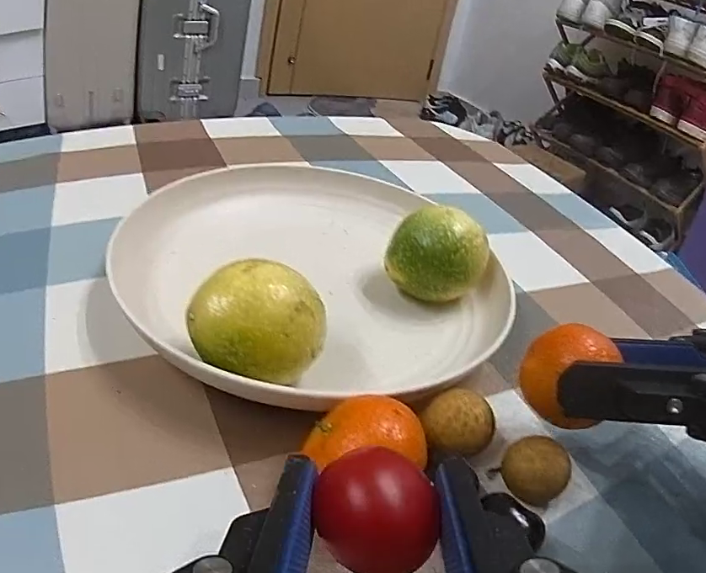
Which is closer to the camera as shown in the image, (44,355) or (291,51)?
(44,355)

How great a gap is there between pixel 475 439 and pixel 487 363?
0.086 m

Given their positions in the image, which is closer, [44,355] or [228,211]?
[44,355]

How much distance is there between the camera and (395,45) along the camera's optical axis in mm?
2535

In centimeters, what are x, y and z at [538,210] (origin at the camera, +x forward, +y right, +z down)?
(48.7, 18.2, -7.8)

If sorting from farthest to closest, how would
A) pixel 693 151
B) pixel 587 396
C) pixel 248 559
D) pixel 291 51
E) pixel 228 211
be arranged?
pixel 291 51 > pixel 693 151 > pixel 228 211 > pixel 587 396 > pixel 248 559

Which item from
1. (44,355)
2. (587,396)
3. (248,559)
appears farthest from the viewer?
(44,355)

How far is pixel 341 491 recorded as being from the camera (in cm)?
11.0

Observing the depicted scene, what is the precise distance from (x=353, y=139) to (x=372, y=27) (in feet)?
7.270

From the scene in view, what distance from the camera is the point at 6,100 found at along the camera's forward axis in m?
1.438

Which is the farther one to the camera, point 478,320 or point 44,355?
point 478,320

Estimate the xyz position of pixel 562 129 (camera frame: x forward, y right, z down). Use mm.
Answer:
(1882, 820, -644)

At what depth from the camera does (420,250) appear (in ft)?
0.944

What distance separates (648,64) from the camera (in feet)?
5.154

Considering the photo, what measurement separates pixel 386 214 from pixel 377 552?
29.3 cm

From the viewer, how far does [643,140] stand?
170.3 cm

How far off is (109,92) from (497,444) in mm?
1839

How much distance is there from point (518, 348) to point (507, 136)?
212.0 centimetres

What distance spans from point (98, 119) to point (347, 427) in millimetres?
1862

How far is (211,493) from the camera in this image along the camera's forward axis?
184 mm

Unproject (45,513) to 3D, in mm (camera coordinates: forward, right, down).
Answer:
(159, -119, 83)

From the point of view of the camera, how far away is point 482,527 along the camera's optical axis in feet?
0.286

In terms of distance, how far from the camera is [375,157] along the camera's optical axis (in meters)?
0.512
